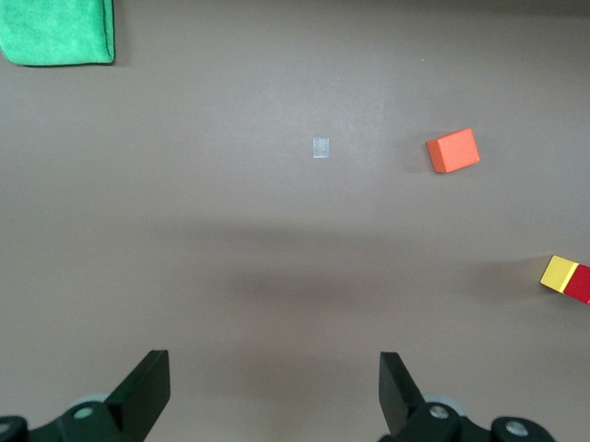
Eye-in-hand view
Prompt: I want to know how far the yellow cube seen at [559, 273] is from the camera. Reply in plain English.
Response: The yellow cube seen at [559, 273] appears at a camera distance of 21.1 in.

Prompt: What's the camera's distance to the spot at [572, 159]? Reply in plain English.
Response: The distance between the camera and the spot at [572, 159] comes out to 21.0 in.

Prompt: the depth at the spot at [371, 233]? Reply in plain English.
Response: The depth of the spot at [371, 233] is 21.9 in.

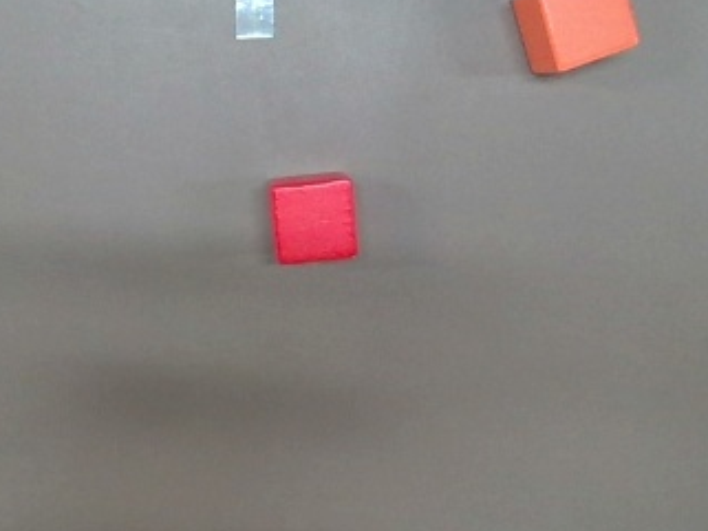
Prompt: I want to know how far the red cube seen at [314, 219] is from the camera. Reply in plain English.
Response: The red cube seen at [314, 219] appears at a camera distance of 20.5 in.

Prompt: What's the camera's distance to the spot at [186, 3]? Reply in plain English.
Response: The distance between the camera and the spot at [186, 3] comes out to 20.3 in.

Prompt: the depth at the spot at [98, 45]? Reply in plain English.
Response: The depth of the spot at [98, 45] is 20.2 in.

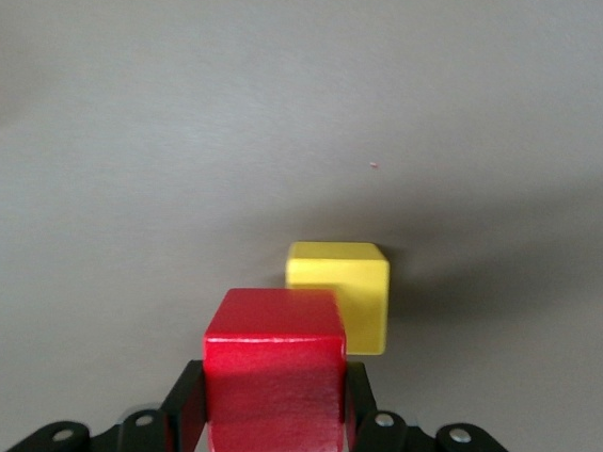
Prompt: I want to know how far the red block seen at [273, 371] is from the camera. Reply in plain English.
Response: The red block seen at [273, 371] appears at a camera distance of 5.7 in.

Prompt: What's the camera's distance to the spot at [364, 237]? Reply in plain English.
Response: The distance between the camera and the spot at [364, 237] comes out to 9.1 in.

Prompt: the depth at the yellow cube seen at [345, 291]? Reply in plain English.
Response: The depth of the yellow cube seen at [345, 291] is 7.7 in.

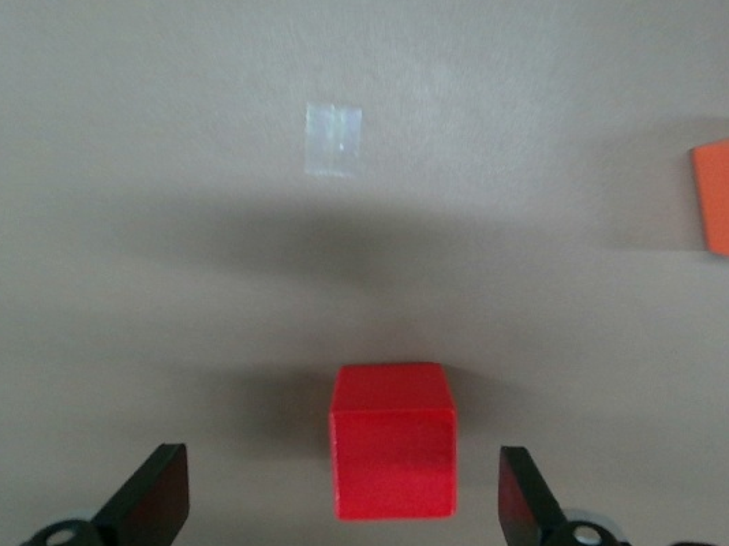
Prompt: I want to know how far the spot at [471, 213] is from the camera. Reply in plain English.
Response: The spot at [471, 213] appears at a camera distance of 9.0 in.

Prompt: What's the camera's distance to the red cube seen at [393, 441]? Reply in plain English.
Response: The distance between the camera and the red cube seen at [393, 441] comes out to 8.0 in.

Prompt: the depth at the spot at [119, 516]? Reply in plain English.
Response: The depth of the spot at [119, 516] is 4.6 in.

